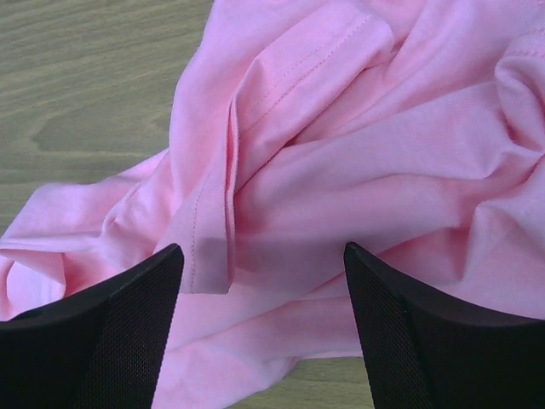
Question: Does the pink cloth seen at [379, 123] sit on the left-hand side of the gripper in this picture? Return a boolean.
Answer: False

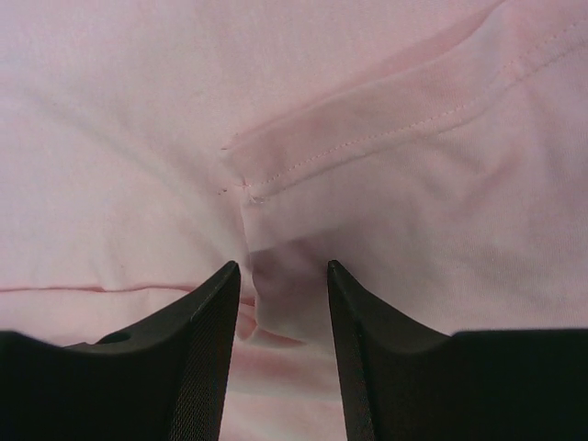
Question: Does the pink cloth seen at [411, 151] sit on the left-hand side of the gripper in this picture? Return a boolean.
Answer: False

